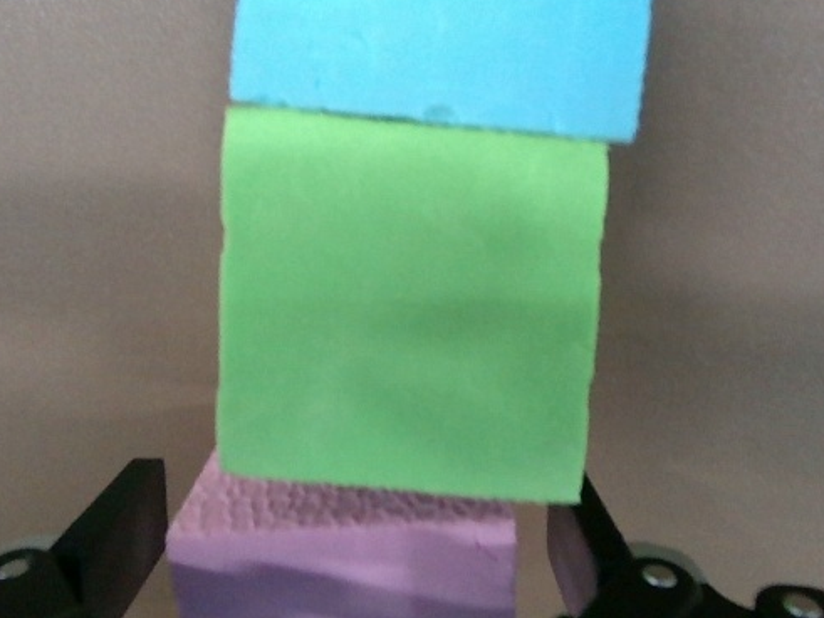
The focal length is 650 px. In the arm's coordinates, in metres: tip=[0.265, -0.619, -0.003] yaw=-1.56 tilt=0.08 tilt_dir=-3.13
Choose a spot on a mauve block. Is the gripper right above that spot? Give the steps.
Mauve block: at (344, 597)
Where the gripper would land: (359, 489)
Gap right in the picture ≈ 0.001 m
Gap up in the picture ≈ 0.011 m (as if seen from straight overhead; perspective puts the point's pixel below the landing spot)
Picture right, in the arm's axes = (cos(yaw), sin(yaw)) = (cos(-1.56), sin(-1.56)) = (0.011, -1.000)
Picture up, in the arm's axes = (-sin(yaw), cos(yaw)) = (1.000, 0.011)
Move = gap right * picture right + gap up * picture up = 0.001 * (0.011, -1.000) + 0.011 * (1.000, 0.011) = (0.011, -0.001) m
Target = tip + move = (0.265, -0.619) + (0.011, -0.001) = (0.276, -0.620) m
Distance to move = sqrt(0.011^2 + (-0.001)^2) = 0.011 m
Lined up (within 0.02 m)? 0.011 < 0.02, so yes
